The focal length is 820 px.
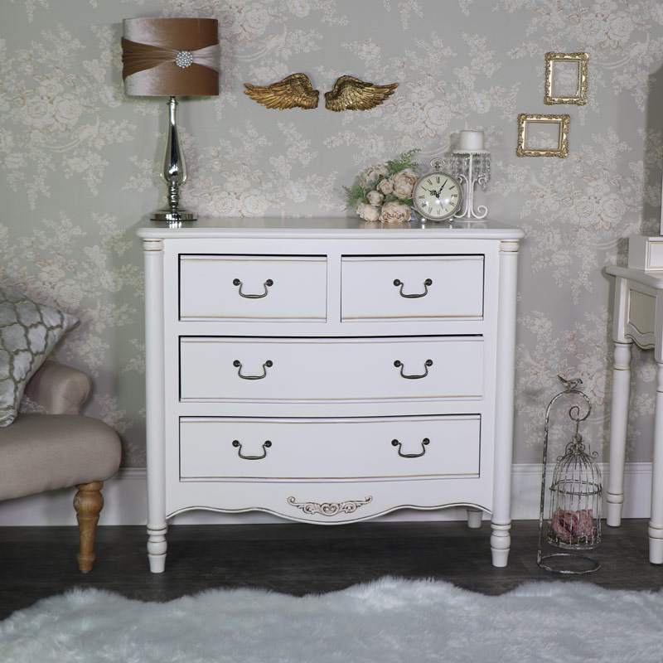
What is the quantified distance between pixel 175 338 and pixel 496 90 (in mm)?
1418

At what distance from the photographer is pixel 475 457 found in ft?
8.20

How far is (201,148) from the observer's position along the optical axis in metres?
2.83

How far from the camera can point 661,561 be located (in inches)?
103

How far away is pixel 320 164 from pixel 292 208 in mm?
181

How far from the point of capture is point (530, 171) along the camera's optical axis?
9.52 feet

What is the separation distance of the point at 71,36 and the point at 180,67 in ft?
1.43

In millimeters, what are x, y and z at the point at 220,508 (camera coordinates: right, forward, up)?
(-337, 2471, -535)

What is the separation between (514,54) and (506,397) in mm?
1221

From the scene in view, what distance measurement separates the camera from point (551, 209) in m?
2.92

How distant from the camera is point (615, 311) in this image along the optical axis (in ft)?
9.41

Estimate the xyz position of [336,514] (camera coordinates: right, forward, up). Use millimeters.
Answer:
(14, 2480, -555)

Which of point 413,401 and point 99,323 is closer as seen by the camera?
point 413,401

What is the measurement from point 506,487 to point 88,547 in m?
1.30

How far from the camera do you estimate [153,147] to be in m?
2.82

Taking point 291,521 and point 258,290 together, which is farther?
point 291,521

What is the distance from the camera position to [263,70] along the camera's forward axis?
2.79 m

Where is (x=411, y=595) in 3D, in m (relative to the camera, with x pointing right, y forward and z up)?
(0.23, 2.37, -0.77)

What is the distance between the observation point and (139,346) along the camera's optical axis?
9.56 ft

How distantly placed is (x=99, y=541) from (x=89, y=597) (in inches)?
18.8
